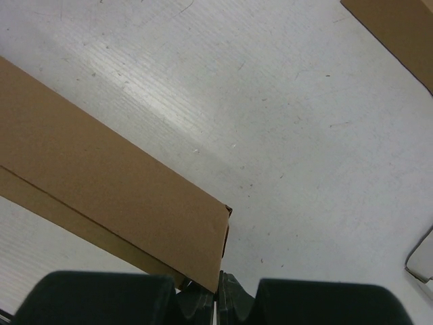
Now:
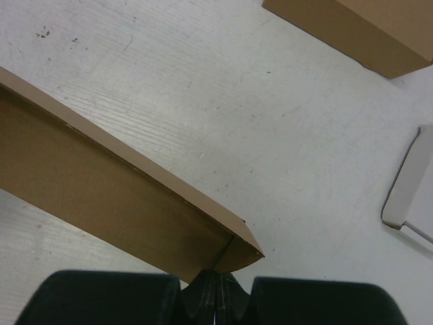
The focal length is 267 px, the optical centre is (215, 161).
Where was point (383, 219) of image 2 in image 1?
[407, 266]
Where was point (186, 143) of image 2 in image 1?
[221, 128]
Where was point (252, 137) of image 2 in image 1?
[292, 140]
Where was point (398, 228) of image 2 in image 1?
[424, 281]
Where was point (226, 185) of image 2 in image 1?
[251, 185]
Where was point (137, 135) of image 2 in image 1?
[172, 106]
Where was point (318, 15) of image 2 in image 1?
[401, 26]
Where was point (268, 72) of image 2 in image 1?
[328, 76]
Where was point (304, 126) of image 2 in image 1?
[349, 144]
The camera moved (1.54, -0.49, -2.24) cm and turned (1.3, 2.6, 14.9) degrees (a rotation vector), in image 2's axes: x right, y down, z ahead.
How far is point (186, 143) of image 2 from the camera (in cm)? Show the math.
Match in image 1: (221, 128)
Lens distortion: small
Corrected for the turn = (221, 128) rotated by (-1.3, -2.6, -14.9) degrees = (201, 135)
Disparity in x = 201 - 186 = 15 px
Pixels from centre = 201 - 215 = -14 px
Depth = (focal length * move right - pixels from centre * move ahead) / disparity = (267 * 1.54 - (-14) * (-2.24)) / 15 = (411.18 - 31.36) / 15 = 379.82 / 15 = 25.3 cm
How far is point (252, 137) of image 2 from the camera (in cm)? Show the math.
Match in image 1: (292, 140)
Lens distortion: small
Corrected for the turn = (292, 140) rotated by (-1.3, -2.6, -14.9) degrees = (272, 129)
Disparity in x = 272 - 252 = 20 px
Pixels from centre = 272 - 215 = 57 px
Depth = (focal length * move right - pixels from centre * move ahead) / disparity = (267 * 1.54 - 57 * (-2.24)) / 20 = (411.18 - (-127.68)) / 20 = 538.86 / 20 = 26.9 cm
